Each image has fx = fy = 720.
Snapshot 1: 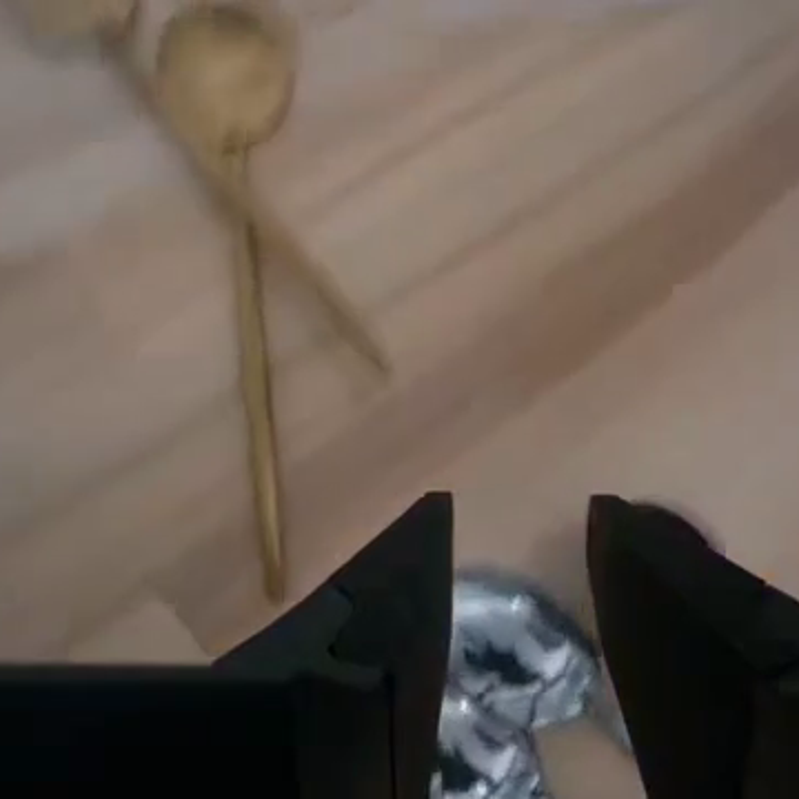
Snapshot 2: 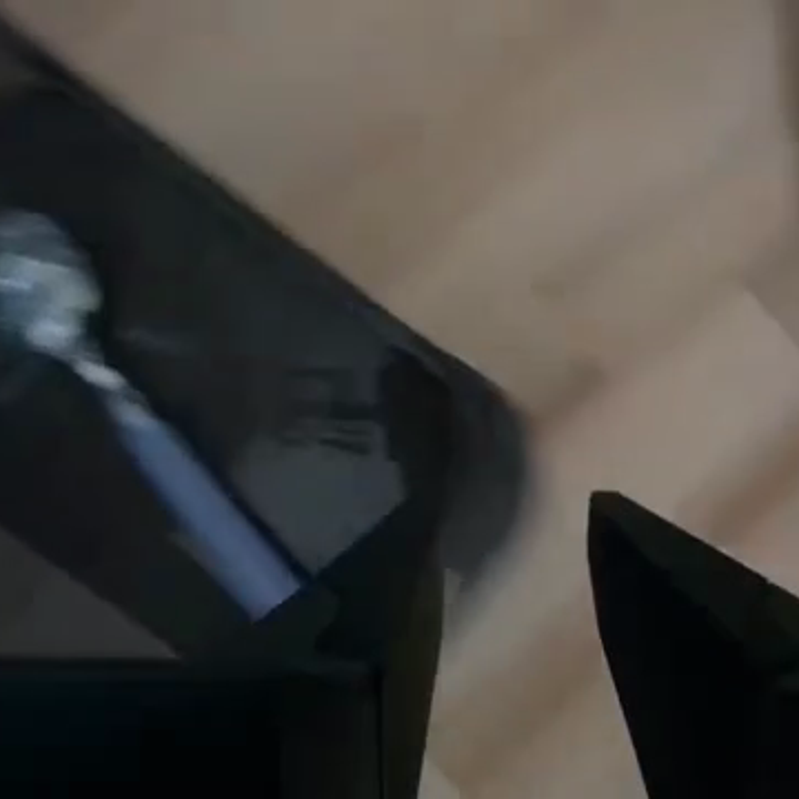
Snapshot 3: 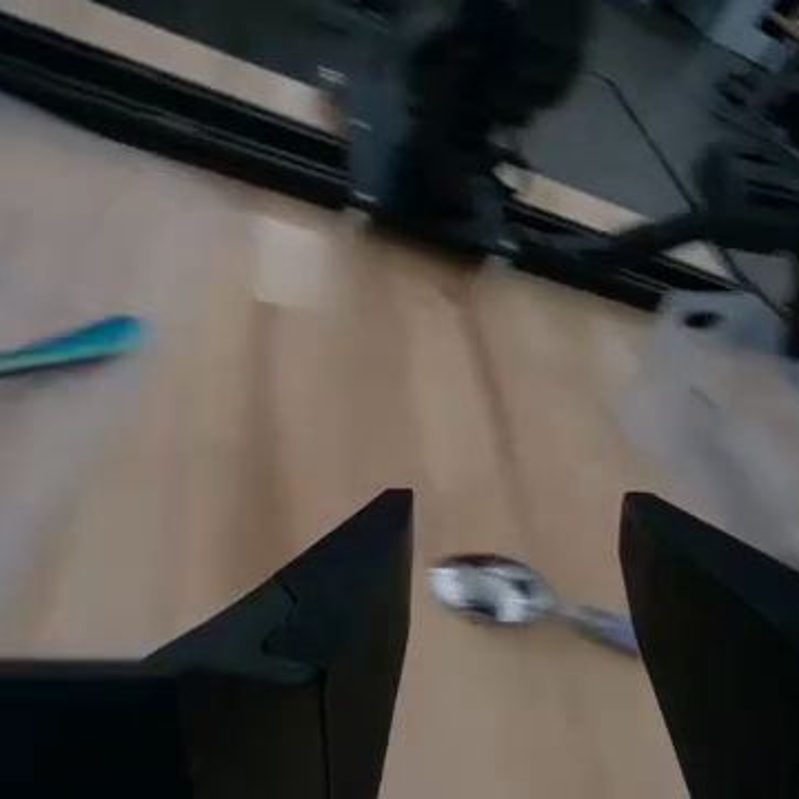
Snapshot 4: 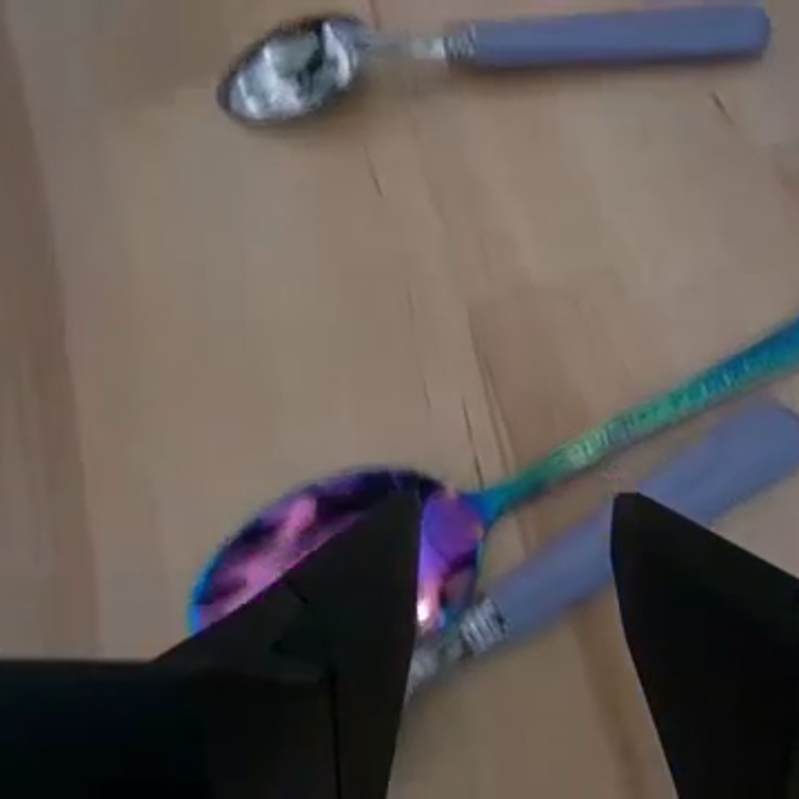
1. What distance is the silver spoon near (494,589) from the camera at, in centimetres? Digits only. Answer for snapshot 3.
32.0
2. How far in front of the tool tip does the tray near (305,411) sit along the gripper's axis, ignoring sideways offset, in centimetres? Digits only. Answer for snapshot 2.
10.8
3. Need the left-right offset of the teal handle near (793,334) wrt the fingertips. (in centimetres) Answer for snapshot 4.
7.4 right
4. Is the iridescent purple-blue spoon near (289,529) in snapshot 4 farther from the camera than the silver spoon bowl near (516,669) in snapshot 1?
No
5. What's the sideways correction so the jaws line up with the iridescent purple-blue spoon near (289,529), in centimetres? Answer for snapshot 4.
4.8 left
